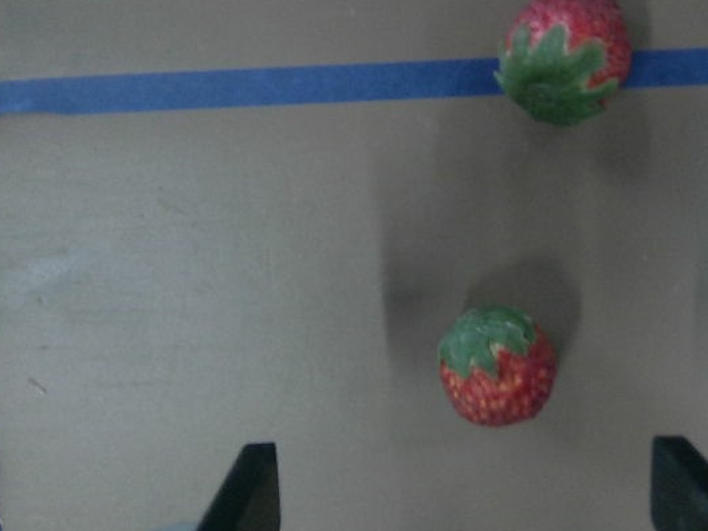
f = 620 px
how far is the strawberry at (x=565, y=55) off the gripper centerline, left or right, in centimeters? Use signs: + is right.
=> 2.2
